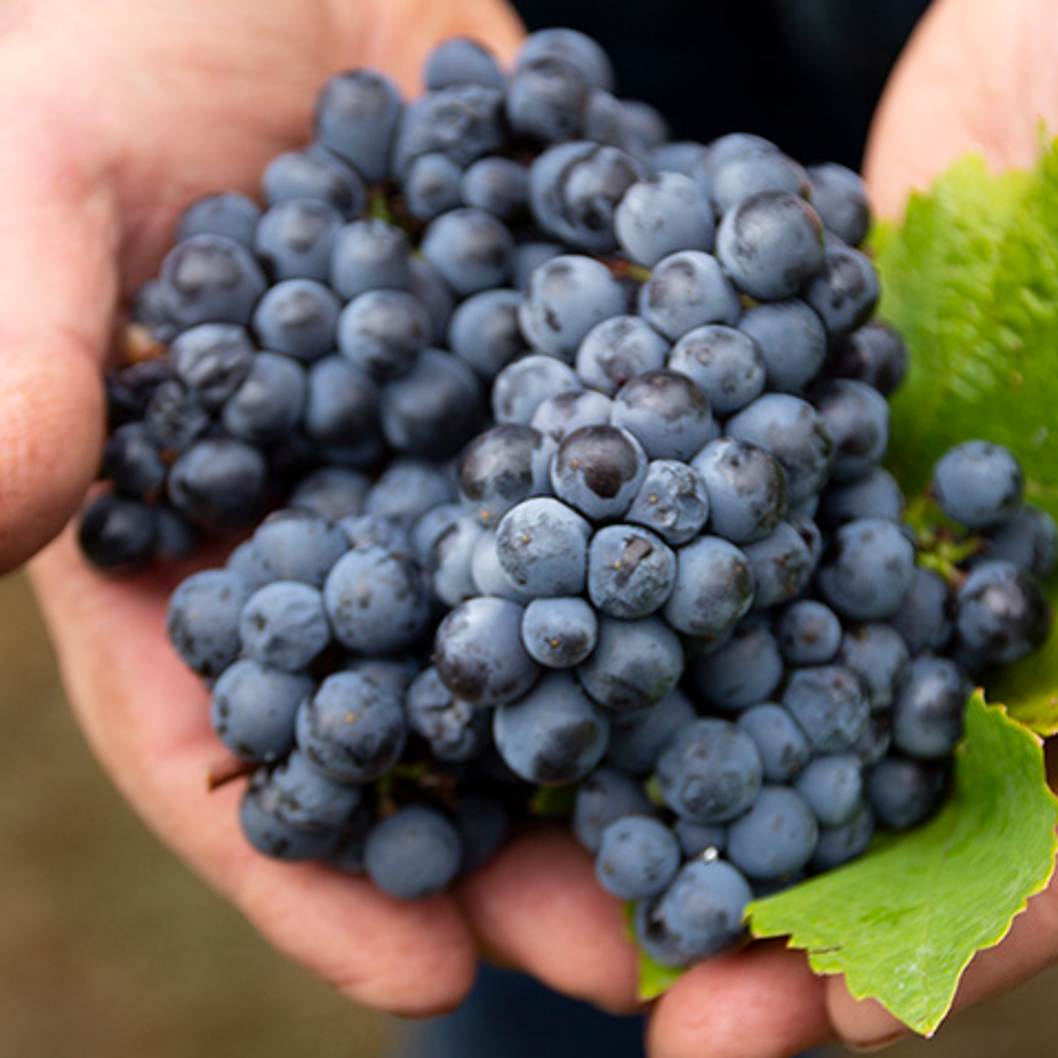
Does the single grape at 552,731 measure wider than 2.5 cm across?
No
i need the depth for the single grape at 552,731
24.1 cm
